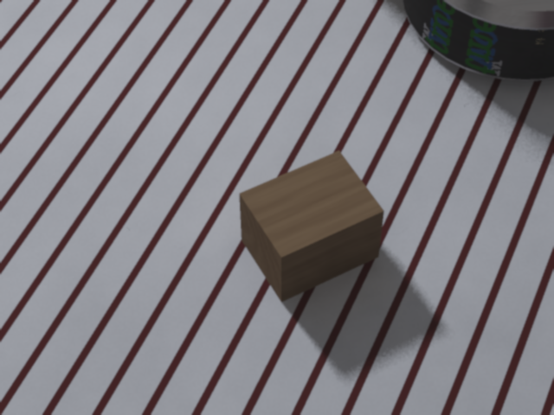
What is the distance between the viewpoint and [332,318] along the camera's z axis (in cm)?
36.8

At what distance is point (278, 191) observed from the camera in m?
0.365

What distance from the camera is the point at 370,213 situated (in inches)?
14.19

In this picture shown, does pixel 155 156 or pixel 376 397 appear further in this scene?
pixel 155 156

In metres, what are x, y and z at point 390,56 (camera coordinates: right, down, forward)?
(0.043, -0.057, 0.435)

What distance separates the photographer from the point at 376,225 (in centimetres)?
36.5

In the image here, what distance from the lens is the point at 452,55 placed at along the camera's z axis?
42.5cm

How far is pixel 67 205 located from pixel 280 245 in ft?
0.275

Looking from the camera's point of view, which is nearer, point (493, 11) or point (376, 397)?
point (376, 397)

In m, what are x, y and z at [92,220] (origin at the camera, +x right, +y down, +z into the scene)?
(-0.062, 0.005, 0.391)

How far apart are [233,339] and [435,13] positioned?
0.143 meters

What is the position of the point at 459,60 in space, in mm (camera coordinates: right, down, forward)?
(67, -54, 425)

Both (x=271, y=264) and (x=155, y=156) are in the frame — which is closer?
(x=271, y=264)

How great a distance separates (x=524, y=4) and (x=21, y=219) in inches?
7.38

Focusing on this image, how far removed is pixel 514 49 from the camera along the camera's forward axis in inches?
16.14

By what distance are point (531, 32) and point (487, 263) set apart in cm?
8.4

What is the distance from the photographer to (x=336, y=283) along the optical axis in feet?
1.232

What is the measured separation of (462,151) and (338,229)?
7.4 cm

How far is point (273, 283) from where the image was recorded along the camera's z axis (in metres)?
0.371

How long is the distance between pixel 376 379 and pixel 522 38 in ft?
0.440

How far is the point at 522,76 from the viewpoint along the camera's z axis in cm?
42.0
